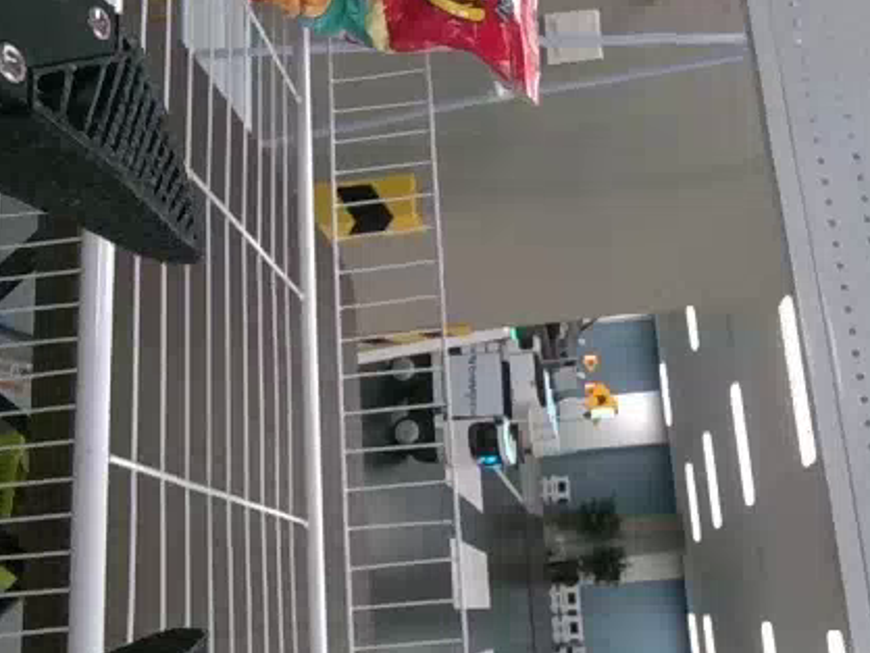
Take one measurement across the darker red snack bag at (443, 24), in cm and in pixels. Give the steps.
Actual size ≈ 11.1 cm
Opposite edges: (388, 24), (535, 24)
Size in the image = 535 − 388 = 147 px
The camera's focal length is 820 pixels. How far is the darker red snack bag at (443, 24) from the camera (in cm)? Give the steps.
Depth = focal length × actual size ÷ size in the image = 820 × 11.1 ÷ 147 = 61.9 cm
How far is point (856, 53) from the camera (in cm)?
59.6
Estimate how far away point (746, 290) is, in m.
2.292
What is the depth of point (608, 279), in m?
2.169
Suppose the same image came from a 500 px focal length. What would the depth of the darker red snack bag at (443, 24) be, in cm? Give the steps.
Depth = focal length × actual size ÷ size in the image = 500 × 11.1 ÷ 147 = 37.8 cm
